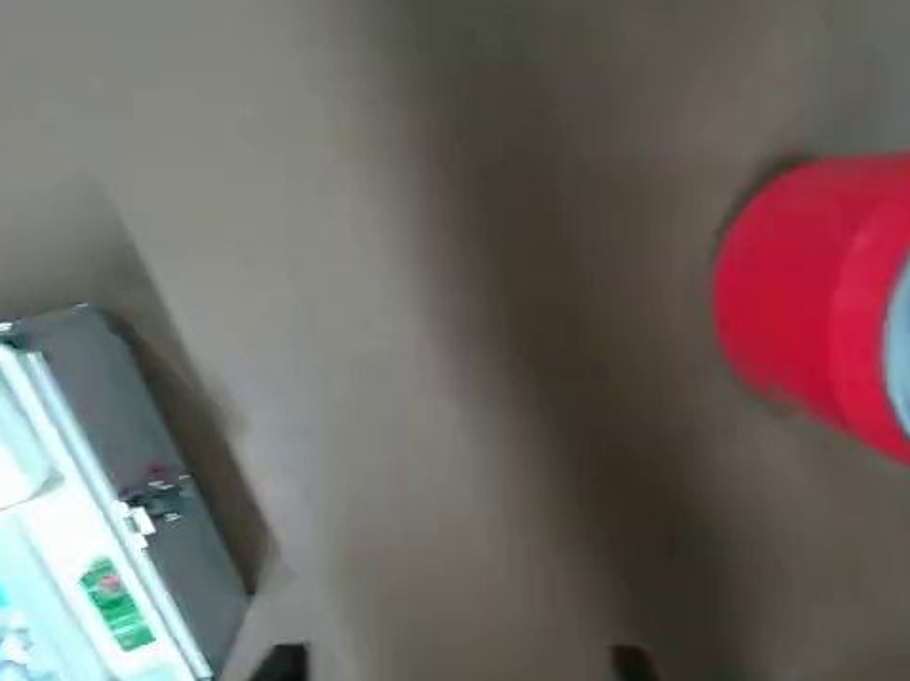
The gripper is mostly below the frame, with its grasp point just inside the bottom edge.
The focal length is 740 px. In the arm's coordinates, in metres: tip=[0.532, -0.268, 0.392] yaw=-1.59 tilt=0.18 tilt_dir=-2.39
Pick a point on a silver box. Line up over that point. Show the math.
Silver box: pixel (33, 539)
Going straight down, the gripper lands at: (428, 366)
Error right in the picture ≈ -0.243 m
Error up in the picture ≈ -0.084 m
Picture right, in the arm's axes = (cos(yaw), sin(yaw)) = (cos(-1.59), sin(-1.59)) = (-0.019, -1.000)
Picture up, in the arm's axes = (-sin(yaw), cos(yaw)) = (1.000, -0.019)
Move = error right × picture right + error up × picture up = -0.243 × (-0.019, -1.000) + (-0.084) × (1.000, -0.019) = (-0.079, 0.245) m
Goal = tip + move = (0.532, -0.268) + (-0.079, 0.245) = (0.453, -0.023) m
Distance to move = √((-0.079)² + 0.245²) = 0.257 m
Already lined up (within 0.02 m)? 0.257 ≥ 0.02, so no
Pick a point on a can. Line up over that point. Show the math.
Can: pixel (842, 328)
Going straight down, the gripper lands at: (428, 366)
Error right in the picture ≈ 0.210 m
Error up in the picture ≈ 0.044 m
Picture right, in the arm's axes = (cos(yaw), sin(yaw)) = (cos(-1.59), sin(-1.59)) = (-0.019, -1.000)
Picture up, in the arm's axes = (-sin(yaw), cos(yaw)) = (1.000, -0.019)
Move = error right × picture right + error up × picture up = 0.210 × (-0.019, -1.000) + 0.044 × (1.000, -0.019) = (0.040, -0.211) m
Goal = tip + move = (0.532, -0.268) + (0.040, -0.211) = (0.572, -0.479) m
Distance to move = √(0.040² + (-0.211)²) = 0.215 m
Already lined up (within 0.02 m)? 0.215 ≥ 0.02, so no
